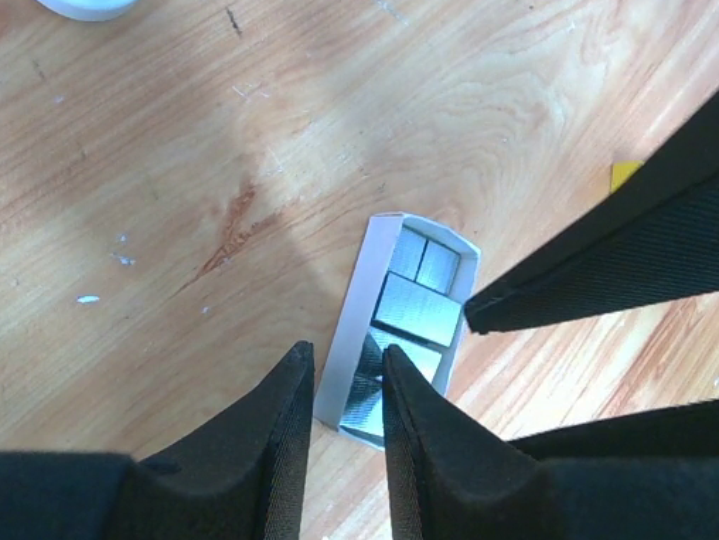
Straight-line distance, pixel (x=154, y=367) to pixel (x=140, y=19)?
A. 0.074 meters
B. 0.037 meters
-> A
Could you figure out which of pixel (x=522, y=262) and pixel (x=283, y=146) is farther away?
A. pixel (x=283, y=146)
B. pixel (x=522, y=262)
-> A
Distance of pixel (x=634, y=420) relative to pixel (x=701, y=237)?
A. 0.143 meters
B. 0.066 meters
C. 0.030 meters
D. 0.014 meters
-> C
